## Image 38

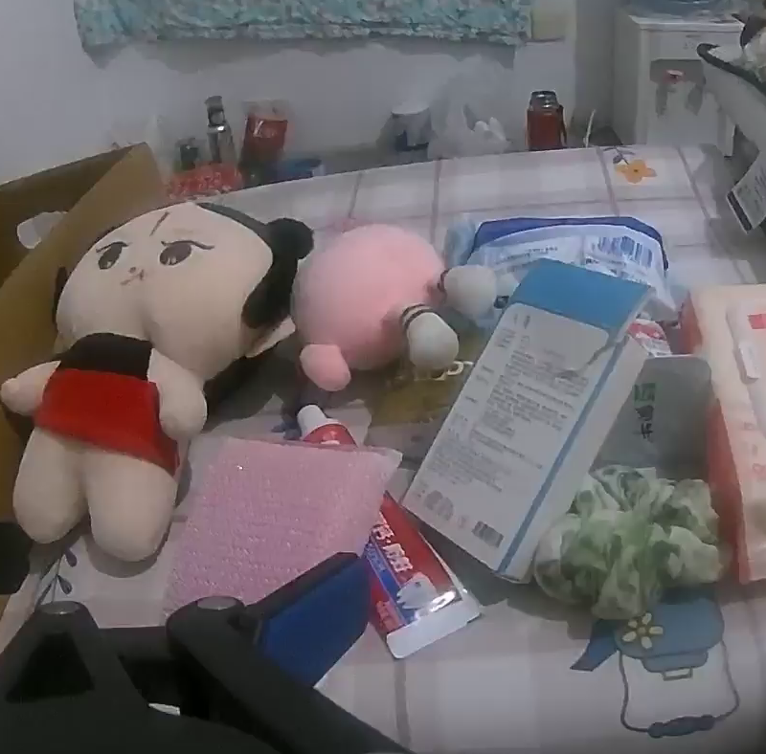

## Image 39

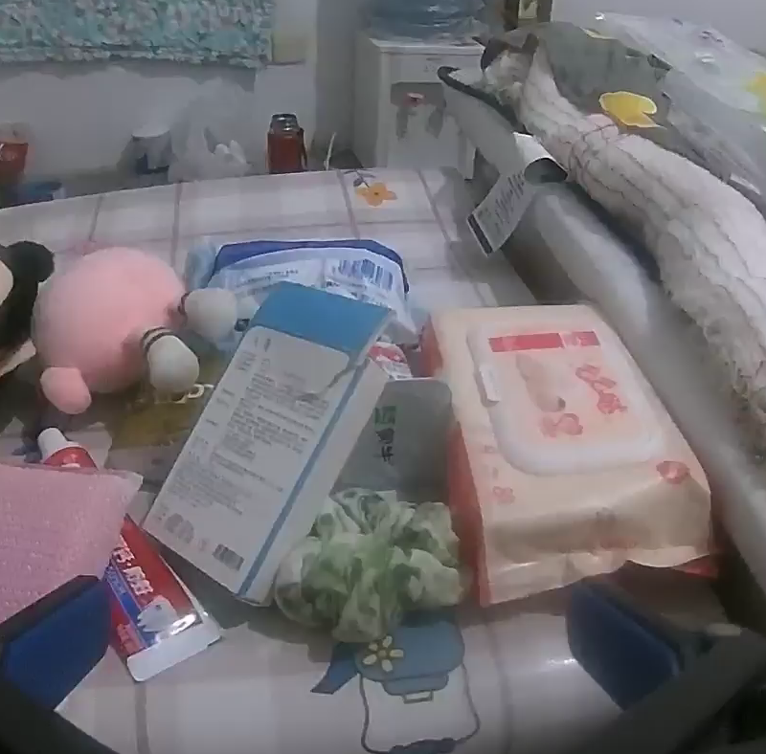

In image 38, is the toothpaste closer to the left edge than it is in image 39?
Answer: no
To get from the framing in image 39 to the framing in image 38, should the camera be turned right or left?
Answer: left
